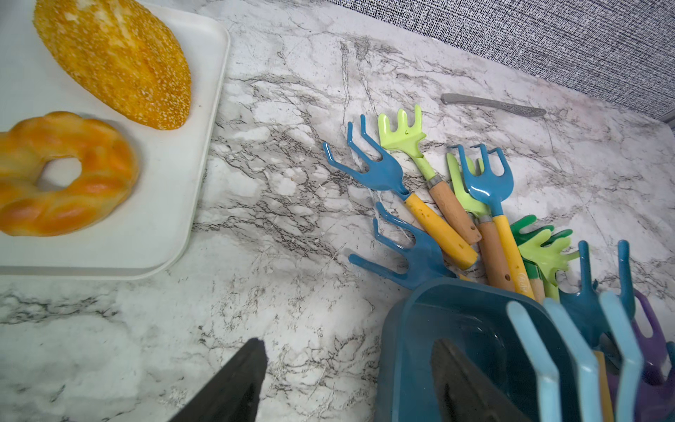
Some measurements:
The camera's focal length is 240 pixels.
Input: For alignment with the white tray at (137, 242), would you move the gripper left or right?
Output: Going by the photo, left.
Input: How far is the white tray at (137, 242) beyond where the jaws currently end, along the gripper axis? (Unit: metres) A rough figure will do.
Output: 0.11 metres.
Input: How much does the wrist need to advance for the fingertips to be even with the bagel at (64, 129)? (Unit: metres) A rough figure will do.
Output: 0.15 metres or so.
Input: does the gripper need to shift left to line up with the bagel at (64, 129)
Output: yes
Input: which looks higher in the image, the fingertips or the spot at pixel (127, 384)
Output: In the image, the fingertips appear higher than the spot at pixel (127, 384).
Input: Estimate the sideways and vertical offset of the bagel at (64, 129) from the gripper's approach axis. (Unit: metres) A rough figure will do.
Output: The gripper should go 0.24 metres to the left and 0.06 metres up.
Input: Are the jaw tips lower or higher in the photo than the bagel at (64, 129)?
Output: The jaw tips are lower in the photo.
